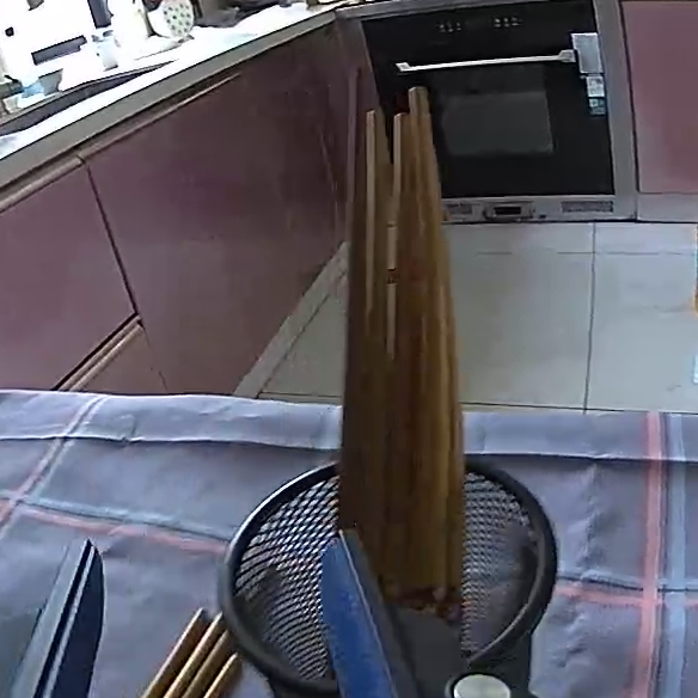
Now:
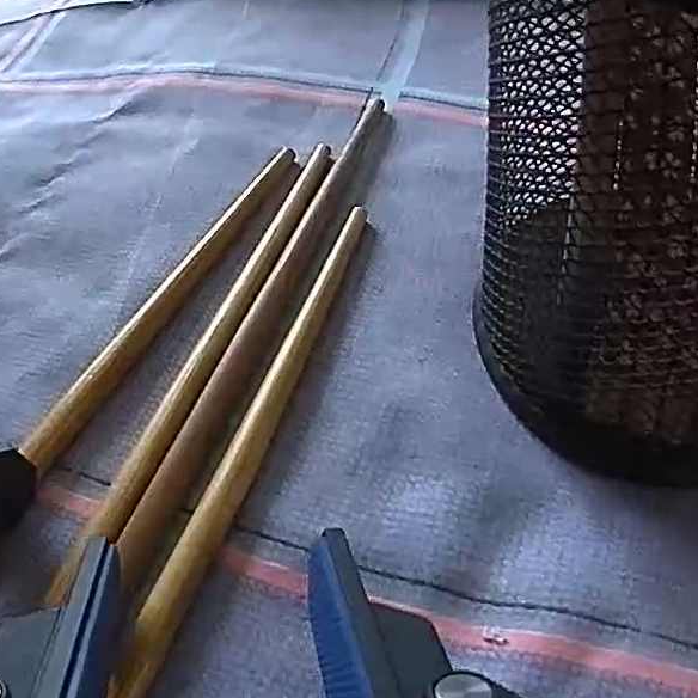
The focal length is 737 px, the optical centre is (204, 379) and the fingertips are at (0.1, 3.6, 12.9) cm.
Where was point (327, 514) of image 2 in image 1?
out of view
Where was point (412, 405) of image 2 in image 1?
out of view
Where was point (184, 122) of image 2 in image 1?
[144, 573]
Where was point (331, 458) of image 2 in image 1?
out of view
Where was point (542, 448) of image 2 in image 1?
out of view
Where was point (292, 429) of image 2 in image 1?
out of view
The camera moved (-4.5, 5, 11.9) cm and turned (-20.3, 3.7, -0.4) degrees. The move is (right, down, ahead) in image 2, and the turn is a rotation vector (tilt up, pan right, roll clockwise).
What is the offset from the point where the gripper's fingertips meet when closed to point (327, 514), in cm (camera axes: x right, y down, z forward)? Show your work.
Match in image 1: out of view, so can't triangulate
Estimated depth ~ 13.5 cm
Right of the camera = (x - centre x) * depth / focal length = (327 - 204) * 13.5 / 737 = 2.3 cm
Down from the camera = (y - centre y) * depth / focal length = (514 - 379) * 13.5 / 737 = 2.5 cm
From the fingertips = (right, down, depth) - fingertips = (2.3, 2.5, 13.5) - (0.1, 3.6, 12.9) = (2.2, -1.1, 0.6) cm
Between the fingers? maybe
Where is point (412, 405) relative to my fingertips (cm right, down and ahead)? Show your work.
Match in image 1: out of view, so can't triangulate
Estimated depth ~ 14.6 cm
Right of the camera = (x - centre x) * depth / focal length = (412 - 204) * 14.6 / 737 = 4.1 cm
Down from the camera = (y - centre y) * depth / focal length = (405 - 379) * 14.6 / 737 = 0.5 cm
From the fingertips = (right, down, depth) - fingertips = (4.1, 0.5, 14.6) - (0.1, 3.6, 12.9) = (4.0, -3.1, 1.7) cm
Between the fingers? no
